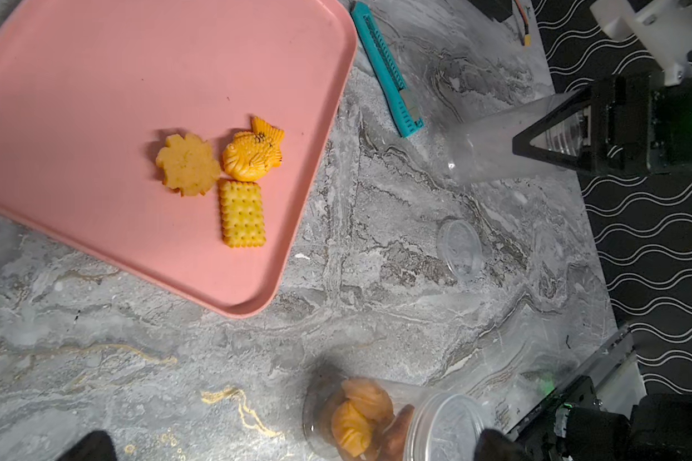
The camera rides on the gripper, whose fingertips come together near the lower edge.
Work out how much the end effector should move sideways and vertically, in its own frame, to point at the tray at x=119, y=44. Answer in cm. Left: 12.2 centimetres, up: 8.7 centimetres.
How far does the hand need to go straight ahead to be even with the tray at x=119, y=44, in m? 0.224 metres.
